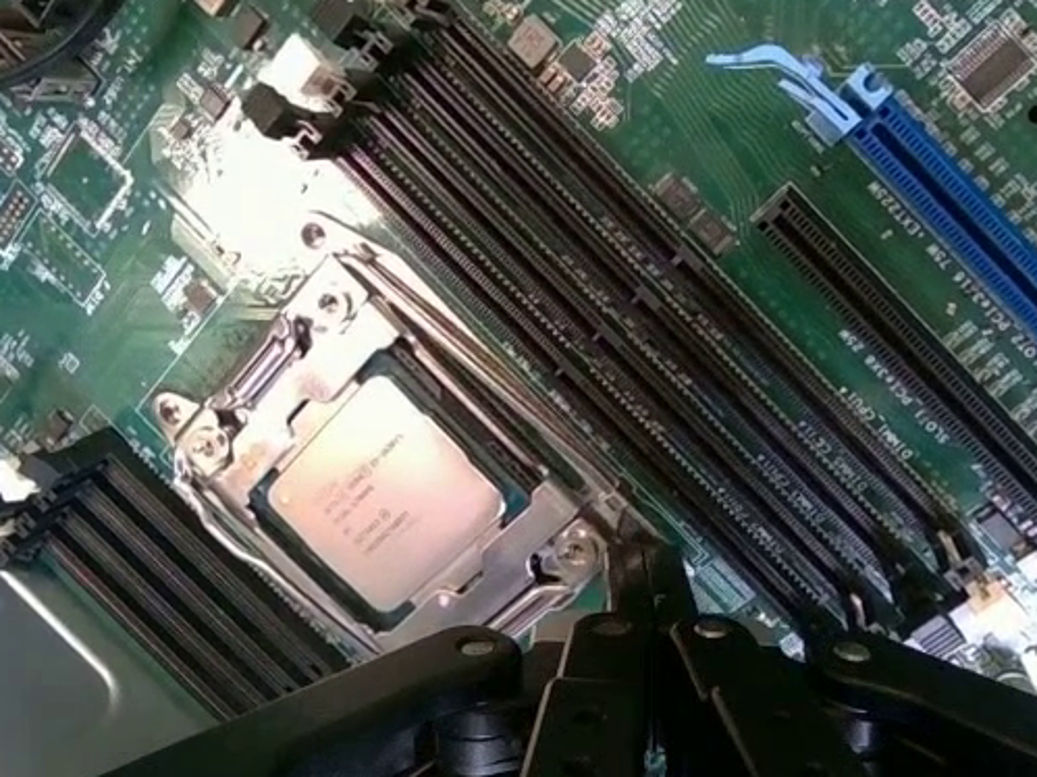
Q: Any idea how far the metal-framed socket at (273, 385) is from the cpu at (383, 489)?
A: 3.2 centimeters
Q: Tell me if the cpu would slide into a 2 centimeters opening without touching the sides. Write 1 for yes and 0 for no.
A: 0
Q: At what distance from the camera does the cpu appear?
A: 16.8 centimeters
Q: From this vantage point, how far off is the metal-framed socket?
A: 16.9 centimeters
